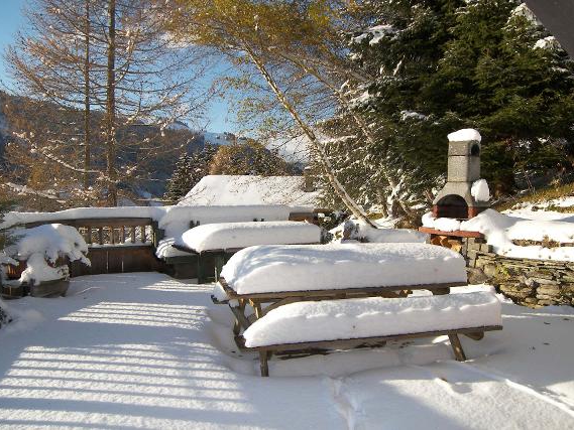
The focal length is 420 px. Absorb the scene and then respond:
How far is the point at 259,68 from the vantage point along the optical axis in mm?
9794

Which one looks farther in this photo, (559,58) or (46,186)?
(46,186)

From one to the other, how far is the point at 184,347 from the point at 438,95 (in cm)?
749

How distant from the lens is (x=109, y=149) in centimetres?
1138

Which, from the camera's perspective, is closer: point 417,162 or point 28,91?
point 417,162

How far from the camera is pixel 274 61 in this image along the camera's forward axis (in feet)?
33.6

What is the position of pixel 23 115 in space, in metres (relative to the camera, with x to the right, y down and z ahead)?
(-6.81, -2.59, 11.12)

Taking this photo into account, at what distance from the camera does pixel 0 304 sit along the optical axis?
13.8 feet

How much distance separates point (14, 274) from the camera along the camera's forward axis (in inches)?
222

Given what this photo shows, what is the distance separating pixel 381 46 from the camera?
9.37 metres

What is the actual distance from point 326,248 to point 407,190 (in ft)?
21.7

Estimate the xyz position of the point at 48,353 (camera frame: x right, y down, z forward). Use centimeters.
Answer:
(-195, 114, 351)

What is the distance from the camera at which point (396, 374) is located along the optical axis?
331 cm

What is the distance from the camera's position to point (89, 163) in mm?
11699

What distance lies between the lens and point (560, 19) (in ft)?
4.32

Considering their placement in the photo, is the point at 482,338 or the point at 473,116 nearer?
the point at 482,338

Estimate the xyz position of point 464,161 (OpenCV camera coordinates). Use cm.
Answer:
(263, -79, 612)

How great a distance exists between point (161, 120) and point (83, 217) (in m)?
5.09

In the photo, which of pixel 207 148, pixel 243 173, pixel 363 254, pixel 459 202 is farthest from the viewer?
pixel 207 148

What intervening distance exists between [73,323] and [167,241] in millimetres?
3084

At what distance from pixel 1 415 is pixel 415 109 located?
864cm

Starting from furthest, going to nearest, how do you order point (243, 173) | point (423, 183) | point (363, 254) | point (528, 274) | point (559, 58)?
1. point (243, 173)
2. point (423, 183)
3. point (559, 58)
4. point (528, 274)
5. point (363, 254)

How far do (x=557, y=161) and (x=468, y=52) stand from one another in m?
2.81
